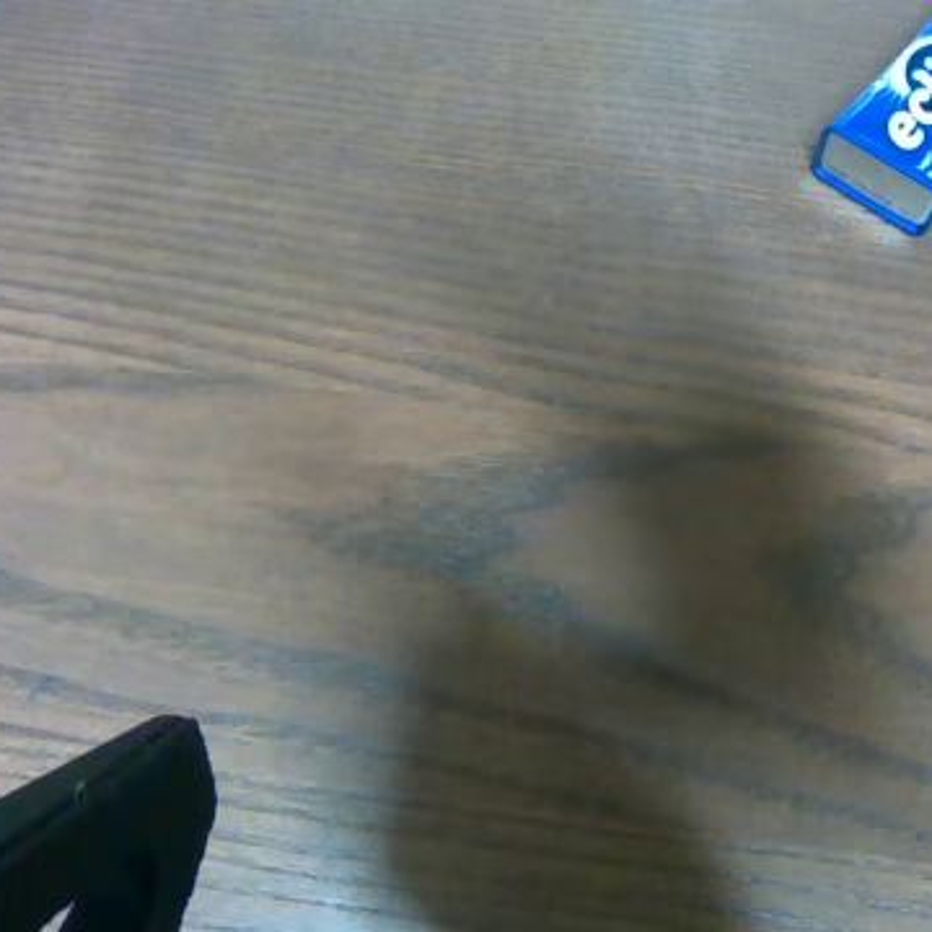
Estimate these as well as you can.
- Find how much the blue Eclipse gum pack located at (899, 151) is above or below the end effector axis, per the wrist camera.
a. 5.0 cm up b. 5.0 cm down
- a
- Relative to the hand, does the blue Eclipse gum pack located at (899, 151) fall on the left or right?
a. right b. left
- a
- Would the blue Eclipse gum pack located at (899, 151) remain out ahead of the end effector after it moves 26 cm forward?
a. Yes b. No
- b
